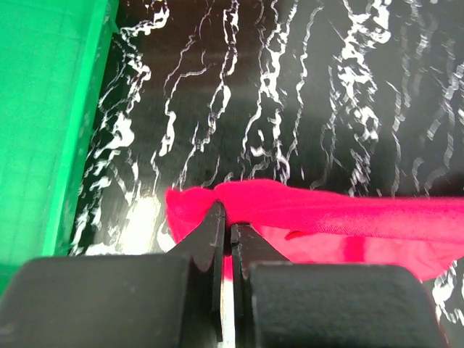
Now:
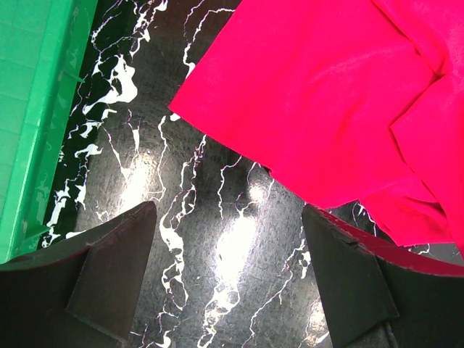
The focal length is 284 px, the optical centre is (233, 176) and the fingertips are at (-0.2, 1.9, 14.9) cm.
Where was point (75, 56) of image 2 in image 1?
[88, 118]
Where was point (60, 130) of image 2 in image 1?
[80, 171]
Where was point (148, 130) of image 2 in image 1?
[144, 164]
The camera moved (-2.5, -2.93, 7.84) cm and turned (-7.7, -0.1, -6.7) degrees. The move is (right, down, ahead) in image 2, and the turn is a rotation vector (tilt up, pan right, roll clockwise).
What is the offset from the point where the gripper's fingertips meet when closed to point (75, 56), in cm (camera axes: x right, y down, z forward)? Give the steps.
Match in image 1: (88, 118)
Lens distortion: small
With the camera's turn undone = (88, 118) rotated by (7.7, 0.1, 6.7) degrees = (93, 60)
Shift in x = 93 - 75 = 18 px
Pixels from centre = 93 - 233 = -140 px
Depth = (focal length * move right - pixels from centre * move ahead) / shift = (284 * (-2.5) - (-140) * 7.84) / 18 = (-710 - (-1097.6)) / 18 = 387.6 / 18 = 21.5 cm
Right of the camera ≈ -12.1 cm
Down from the camera ≈ -9.2 cm
Offset = (right, down, depth) - fingertips = (-12.1, -9.2, 21.5) - (-0.2, 1.9, 14.9) = (-11.9, -11.1, 6.6) cm
If I closed now, would that point be between the fingertips? no
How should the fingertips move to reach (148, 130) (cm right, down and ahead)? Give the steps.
Match in image 1: (144, 164)
Lens distortion: small
With the camera's turn undone = (144, 164) rotated by (7.7, 0.1, 6.7) degrees = (147, 115)
Shift in y = 115 - 130 = -15 px
Pixels from centre = 115 - 176 = -61 px
Depth = (focal length * move down - pixels from centre * move ahead) / shift = (284 * (-2.93) - (-61) * 7.84) / (-15) = (-832.12 - (-478.24)) / (-15) = -353.88 / (-15) = 23.6 cm
Right of the camera = (x - centre x) * depth / focal length = (148 - 233) * 23.6 / 284 = -7.1 cm
Down from the camera = (y - centre y) * depth / focal length = (130 - 176) * 23.6 / 284 = -3.8 cm
Offset = (right, down, depth) - fingertips = (-7.1, -3.8, 23.6) - (-0.2, 1.9, 14.9) = (-6.9, -5.7, 8.7) cm
If I closed now, would that point be between the fingertips? no
